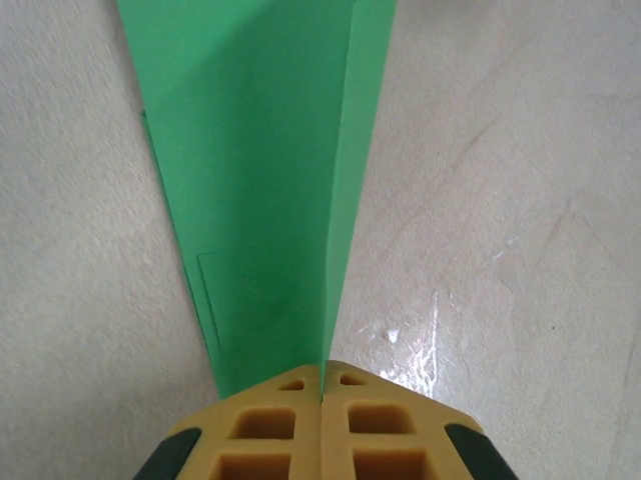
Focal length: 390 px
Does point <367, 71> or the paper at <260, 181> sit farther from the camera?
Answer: Point <367, 71>.
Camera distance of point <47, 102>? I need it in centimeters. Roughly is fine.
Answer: 10 cm.
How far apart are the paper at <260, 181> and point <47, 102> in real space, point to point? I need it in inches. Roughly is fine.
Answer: 2 in.
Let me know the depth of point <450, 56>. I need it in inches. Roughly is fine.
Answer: 6 in.
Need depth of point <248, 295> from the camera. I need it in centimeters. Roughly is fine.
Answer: 10 cm.
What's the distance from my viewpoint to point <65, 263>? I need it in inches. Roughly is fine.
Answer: 4 in.
